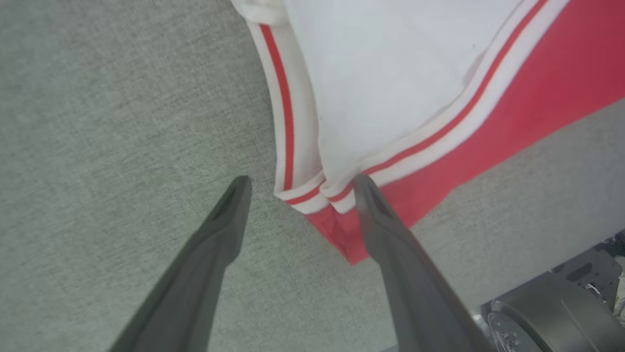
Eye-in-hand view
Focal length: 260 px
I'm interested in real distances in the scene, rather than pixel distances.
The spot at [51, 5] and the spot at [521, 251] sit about 27.3 centimeters from each other.
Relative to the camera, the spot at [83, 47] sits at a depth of 10.2 centimeters.
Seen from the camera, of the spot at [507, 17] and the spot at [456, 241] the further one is the spot at [456, 241].
